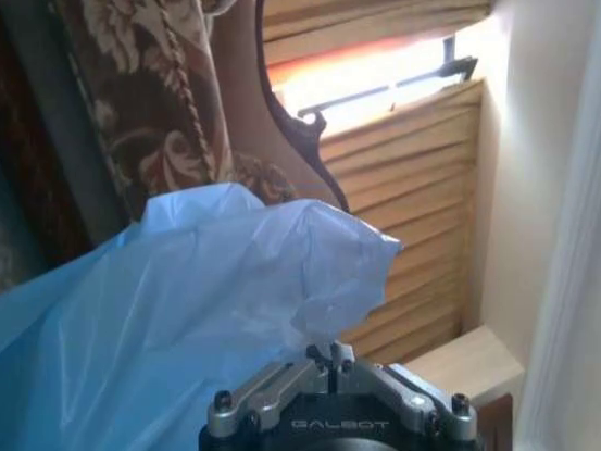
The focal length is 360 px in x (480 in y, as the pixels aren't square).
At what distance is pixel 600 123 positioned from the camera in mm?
1845

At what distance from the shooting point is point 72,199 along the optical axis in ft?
2.30

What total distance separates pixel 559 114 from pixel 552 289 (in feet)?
2.77

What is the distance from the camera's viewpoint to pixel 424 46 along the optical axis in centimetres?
235.8

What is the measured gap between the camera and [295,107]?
7.084ft

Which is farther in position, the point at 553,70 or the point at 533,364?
the point at 533,364

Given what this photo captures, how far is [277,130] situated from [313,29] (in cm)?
65.0

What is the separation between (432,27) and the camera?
2302mm

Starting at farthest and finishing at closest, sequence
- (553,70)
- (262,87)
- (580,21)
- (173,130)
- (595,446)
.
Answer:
1. (595,446)
2. (553,70)
3. (580,21)
4. (262,87)
5. (173,130)

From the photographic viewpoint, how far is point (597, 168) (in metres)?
1.94

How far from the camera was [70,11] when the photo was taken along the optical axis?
539 millimetres

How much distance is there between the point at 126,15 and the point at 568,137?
2336 millimetres

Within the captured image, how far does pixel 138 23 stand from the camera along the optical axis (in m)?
0.57

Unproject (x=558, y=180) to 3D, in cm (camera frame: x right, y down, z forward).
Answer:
(158.5, -20.5, 211.8)

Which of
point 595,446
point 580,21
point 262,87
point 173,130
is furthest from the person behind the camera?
point 595,446

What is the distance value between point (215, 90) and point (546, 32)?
7.098ft

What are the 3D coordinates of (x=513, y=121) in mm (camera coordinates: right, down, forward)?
(1439, -527, 2344)

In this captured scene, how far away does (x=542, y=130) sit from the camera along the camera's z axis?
7.058ft

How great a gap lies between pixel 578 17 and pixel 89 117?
232.1cm

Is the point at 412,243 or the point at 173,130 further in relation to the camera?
the point at 412,243

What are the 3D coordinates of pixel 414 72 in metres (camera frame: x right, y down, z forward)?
(0.772, -0.774, 2.377)

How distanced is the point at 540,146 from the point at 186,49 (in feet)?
7.62

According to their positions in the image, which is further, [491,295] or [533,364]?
[491,295]
